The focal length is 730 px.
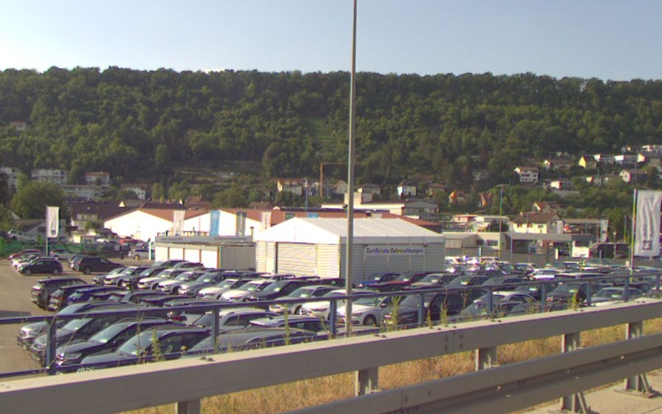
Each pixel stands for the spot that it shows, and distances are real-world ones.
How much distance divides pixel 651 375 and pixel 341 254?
46.1m

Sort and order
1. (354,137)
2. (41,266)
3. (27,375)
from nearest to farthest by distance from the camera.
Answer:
(354,137), (27,375), (41,266)

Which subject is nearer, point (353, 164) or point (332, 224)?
point (353, 164)

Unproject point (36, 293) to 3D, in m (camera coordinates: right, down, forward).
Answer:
(-14.90, 4.21, 35.36)

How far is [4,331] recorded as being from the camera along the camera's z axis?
27540 mm

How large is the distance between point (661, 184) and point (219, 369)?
41.4 m

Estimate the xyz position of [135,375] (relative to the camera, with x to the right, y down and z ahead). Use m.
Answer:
(-4.57, 3.78, 16.61)

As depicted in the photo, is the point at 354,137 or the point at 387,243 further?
the point at 387,243

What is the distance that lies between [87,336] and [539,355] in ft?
46.5

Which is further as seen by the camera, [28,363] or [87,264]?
[87,264]

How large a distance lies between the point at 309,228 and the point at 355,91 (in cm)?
3897

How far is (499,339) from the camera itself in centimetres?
526

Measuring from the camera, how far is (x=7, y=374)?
19.1m

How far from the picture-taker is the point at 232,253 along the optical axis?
210 ft

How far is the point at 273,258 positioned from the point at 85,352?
4107 cm

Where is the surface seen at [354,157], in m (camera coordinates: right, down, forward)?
(0.49, -1.12, 17.57)

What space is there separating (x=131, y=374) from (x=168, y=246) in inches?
2159

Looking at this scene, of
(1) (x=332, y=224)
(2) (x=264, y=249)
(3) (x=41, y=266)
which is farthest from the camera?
(3) (x=41, y=266)

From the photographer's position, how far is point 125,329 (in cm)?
1918

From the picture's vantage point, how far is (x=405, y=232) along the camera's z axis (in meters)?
58.3

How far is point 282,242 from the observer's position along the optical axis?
58.8m

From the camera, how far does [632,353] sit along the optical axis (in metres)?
6.50

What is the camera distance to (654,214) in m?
49.7
